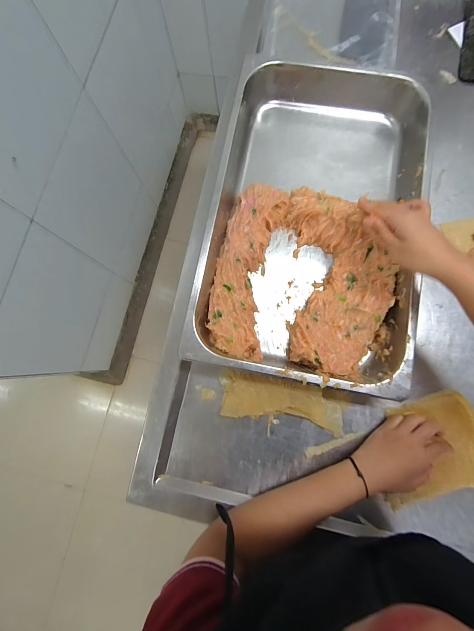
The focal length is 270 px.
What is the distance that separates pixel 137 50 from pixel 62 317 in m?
0.935

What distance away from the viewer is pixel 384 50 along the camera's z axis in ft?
1.657

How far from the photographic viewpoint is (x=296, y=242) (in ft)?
1.536

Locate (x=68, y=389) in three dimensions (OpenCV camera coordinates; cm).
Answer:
(-114.7, 50.6, 183.1)

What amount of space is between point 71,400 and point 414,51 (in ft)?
7.503

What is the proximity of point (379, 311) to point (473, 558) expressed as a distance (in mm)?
365

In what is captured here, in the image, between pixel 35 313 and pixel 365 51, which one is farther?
pixel 35 313

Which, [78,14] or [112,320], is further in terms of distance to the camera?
[112,320]

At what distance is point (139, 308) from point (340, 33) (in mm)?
1166

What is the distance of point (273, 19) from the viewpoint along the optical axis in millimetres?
535

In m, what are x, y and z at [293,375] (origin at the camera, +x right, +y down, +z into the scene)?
(0.079, 0.084, 0.374)

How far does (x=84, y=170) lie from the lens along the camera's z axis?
0.812 meters

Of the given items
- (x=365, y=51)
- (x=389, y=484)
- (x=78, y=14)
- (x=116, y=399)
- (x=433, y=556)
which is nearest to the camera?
(x=433, y=556)

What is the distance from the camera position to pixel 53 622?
1.155 m

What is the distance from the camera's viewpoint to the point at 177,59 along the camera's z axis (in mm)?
1156

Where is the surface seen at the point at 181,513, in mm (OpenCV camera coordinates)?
(-84, 302, 410)

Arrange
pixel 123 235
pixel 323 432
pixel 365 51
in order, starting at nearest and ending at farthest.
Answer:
pixel 323 432, pixel 365 51, pixel 123 235

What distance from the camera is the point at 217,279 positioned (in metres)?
0.438

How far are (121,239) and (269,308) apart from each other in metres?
0.872

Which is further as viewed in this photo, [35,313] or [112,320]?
[112,320]

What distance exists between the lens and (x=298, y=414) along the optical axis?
41.7cm

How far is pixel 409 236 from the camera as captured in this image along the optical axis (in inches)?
12.71

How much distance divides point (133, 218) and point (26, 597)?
167.7 centimetres
